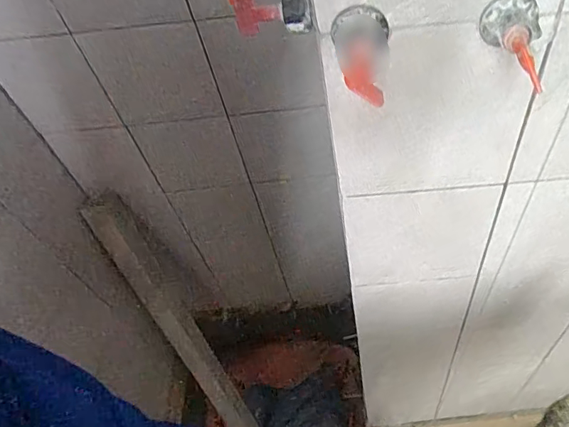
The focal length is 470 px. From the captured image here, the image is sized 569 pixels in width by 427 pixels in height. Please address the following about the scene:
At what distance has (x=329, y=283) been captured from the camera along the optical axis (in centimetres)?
110.1

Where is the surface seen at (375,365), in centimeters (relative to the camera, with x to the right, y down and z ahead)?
(14.0, 23.4, 70.2)

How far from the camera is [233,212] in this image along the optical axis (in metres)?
0.91

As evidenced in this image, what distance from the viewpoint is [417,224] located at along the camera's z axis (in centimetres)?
41.8

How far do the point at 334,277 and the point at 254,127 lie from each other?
474 mm

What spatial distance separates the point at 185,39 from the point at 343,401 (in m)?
0.97

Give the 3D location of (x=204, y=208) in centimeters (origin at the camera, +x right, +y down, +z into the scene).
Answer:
(-14.1, -0.8, 89.4)

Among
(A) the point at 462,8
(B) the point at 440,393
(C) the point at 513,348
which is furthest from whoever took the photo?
(B) the point at 440,393

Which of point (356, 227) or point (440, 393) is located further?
point (440, 393)

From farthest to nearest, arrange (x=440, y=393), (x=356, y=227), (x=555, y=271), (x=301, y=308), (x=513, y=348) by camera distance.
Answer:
(x=301, y=308) > (x=440, y=393) > (x=513, y=348) > (x=555, y=271) > (x=356, y=227)

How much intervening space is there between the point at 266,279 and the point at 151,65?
56.9 centimetres

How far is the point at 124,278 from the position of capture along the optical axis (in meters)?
0.96

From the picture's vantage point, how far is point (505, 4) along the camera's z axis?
24.8cm

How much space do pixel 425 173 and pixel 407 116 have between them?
65 millimetres

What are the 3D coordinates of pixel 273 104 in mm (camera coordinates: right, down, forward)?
(-13, -157, 692)

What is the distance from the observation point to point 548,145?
13.10 inches

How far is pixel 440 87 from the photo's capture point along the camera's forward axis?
29.6cm

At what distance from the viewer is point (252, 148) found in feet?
2.52

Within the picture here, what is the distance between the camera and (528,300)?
0.54 meters

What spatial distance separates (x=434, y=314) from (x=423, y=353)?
134 mm

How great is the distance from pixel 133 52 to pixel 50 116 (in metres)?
0.18

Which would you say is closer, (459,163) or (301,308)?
(459,163)

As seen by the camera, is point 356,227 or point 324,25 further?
point 356,227
